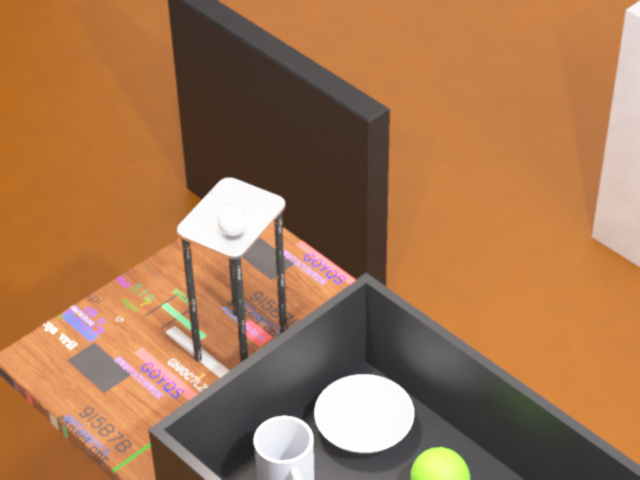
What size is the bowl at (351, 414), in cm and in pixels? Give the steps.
Actual size ≈ 13.8 cm
Edges: (315, 414), (413, 414)
Apparent size = 413 − 315 = 98 px
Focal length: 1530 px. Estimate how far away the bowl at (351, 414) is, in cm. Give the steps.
Depth = focal length × actual size / apparent size = 1530 × 13.8 / 98 = 215.4 cm
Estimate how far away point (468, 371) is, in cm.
206.7
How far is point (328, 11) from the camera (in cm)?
407.4
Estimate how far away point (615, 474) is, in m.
1.935
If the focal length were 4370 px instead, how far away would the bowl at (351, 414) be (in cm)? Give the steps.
Depth = focal length × actual size / apparent size = 4370 × 13.8 / 98 = 615.4 cm
